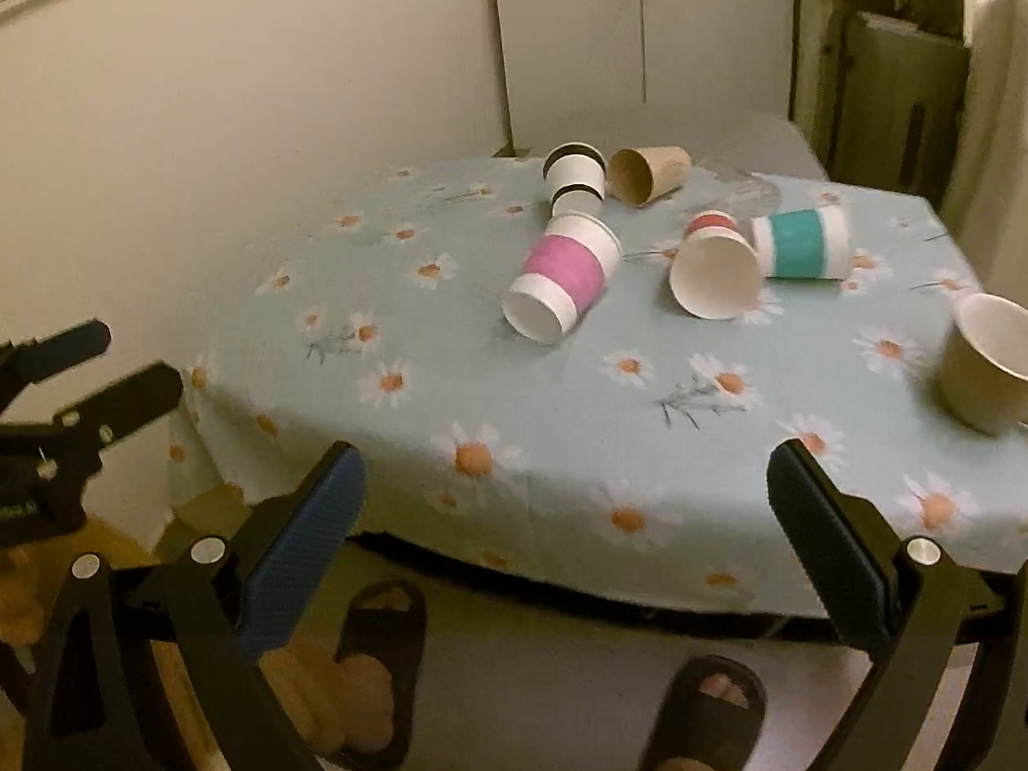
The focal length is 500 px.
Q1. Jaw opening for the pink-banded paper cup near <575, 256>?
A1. about 0.06 m

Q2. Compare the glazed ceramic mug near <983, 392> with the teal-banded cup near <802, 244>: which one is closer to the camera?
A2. the glazed ceramic mug

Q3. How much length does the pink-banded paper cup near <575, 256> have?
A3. about 0.11 m

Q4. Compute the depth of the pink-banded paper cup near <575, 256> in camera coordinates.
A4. about 0.38 m

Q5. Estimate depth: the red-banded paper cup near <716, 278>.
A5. about 0.38 m

